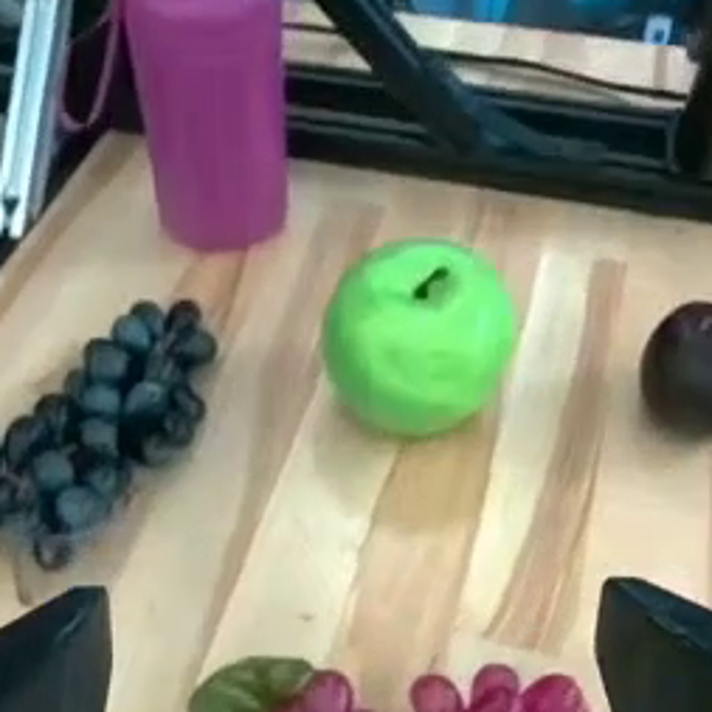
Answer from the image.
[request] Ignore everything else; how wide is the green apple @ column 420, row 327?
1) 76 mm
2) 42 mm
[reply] 1
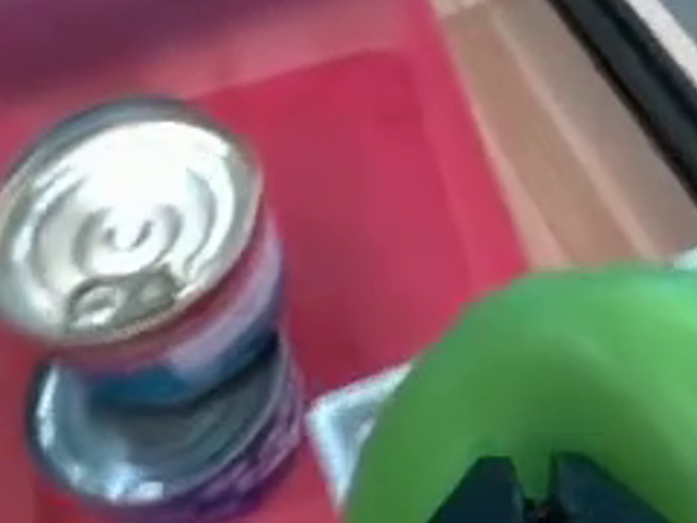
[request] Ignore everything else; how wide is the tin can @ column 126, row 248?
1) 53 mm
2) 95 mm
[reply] 2
